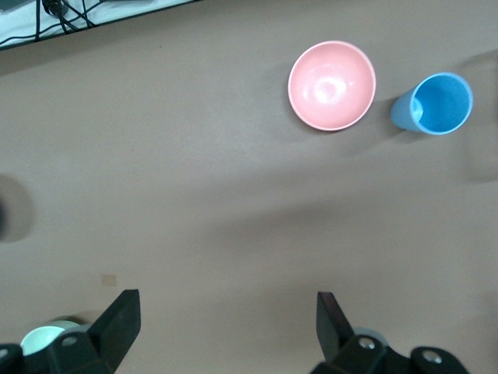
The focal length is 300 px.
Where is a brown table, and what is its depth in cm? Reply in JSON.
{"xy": [195, 179], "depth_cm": 55.7}
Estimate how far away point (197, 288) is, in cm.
58.5
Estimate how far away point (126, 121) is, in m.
0.549
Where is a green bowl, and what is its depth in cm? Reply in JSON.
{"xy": [43, 339], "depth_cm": 58.5}
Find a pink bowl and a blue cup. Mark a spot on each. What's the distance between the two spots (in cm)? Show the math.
Pink bowl: at (333, 85), depth ≈ 50.8 cm
Blue cup: at (433, 103), depth ≈ 48.1 cm
Gap across the image ≈ 16.0 cm
Depth gap = 50.8 − 48.1 = 2.7 cm
Total distance = √(gap across the image² + depth gap²) = √(16.0² + 2.7²) = 16.2 cm
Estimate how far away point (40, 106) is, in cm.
55.4
